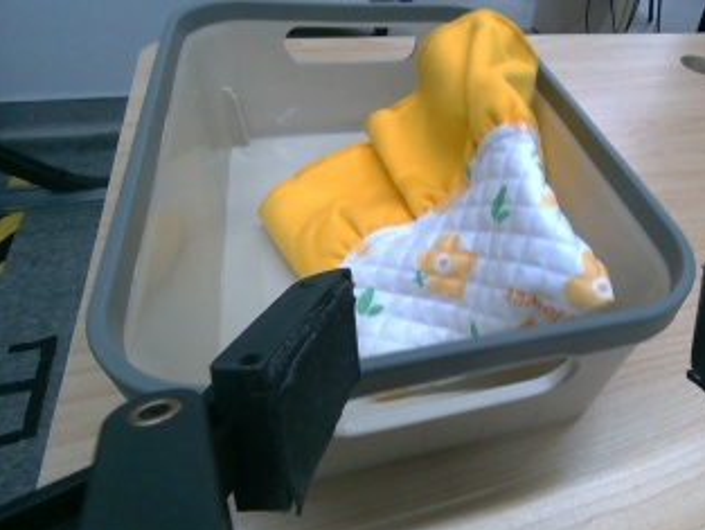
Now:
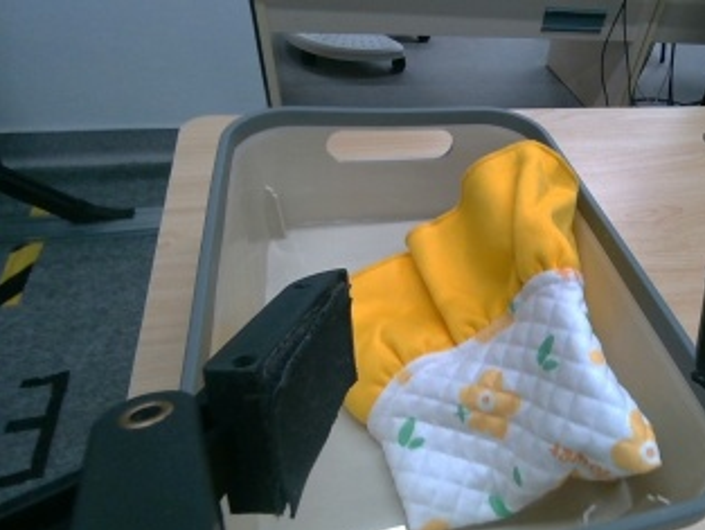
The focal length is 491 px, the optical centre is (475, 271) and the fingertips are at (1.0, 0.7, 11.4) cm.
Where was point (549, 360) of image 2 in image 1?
[502, 211]
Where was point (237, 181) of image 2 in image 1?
[189, 78]
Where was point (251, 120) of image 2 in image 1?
[199, 9]
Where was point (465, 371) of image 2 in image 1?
[423, 239]
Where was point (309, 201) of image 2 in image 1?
[271, 108]
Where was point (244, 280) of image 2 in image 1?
[202, 183]
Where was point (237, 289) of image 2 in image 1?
[195, 190]
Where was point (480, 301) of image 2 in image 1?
[439, 175]
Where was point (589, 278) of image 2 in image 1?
[547, 144]
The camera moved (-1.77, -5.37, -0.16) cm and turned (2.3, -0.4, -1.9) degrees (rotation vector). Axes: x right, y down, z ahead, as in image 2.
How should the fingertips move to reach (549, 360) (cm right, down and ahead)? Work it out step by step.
In image 1: (502, 211)
Lens distortion: small
Without the rotation = (502, 211) rotated by (-2.3, 0.4, 1.9) degrees = (507, 232)
Shift in y = 232 − 360 = -128 px
Pixels from centre = 232 − 271 = -39 px
Depth = (focal length × move down − pixels from centre × move ahead) / shift = (491 × (-5.37) − (-39) × (-0.16)) / (-128) = (-2636.67 − 6.24) / (-128) = -2642.91 / (-128) = 20.6 cm
Right of the camera = (x − centre x) × depth / focal length = (549 − 475) × 20.6 / 491 = 3.1 cm
Down from the camera = (y − centre y) × depth / focal length = (360 − 271) × 20.6 / 491 = 3.7 cm
Offset = (right, down, depth) − fingertips = (3.1, 3.7, 20.6) − (1.0, 0.7, 11.4) = (2.1, 3.0, 9.2) cm
If I closed now, would that point be between the fingertips? no
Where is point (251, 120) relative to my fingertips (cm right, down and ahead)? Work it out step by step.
In image 1: (199, 9)
Lens distortion: small
Without the rotation = (199, 9) rotated by (-2.3, 0.4, 1.9) degrees = (217, 26)
Shift in y = 26 − 120 = -94 px
Pixels from centre = 26 − 271 = -245 px
Depth = (focal length × move down − pixels from centre × move ahead) / shift = (491 × (-5.37) − (-245) × (-0.16)) / (-94) = (-2636.67 − 39.2) / (-94) = -2675.87 / (-94) = 28.5 cm
Right of the camera = (x − centre x) × depth / focal length = (251 − 475) × 28.5 / 491 = -13.0 cm
Down from the camera = (y − centre y) × depth / focal length = (120 − 271) × 28.5 / 491 = -8.8 cm
Offset = (right, down, depth) − fingertips = (-13.0, -8.8, 28.5) − (1.0, 0.7, 11.4) = (-14.0, -9.5, 17.1) cm
If I closed now, would that point be between the fingertips? no
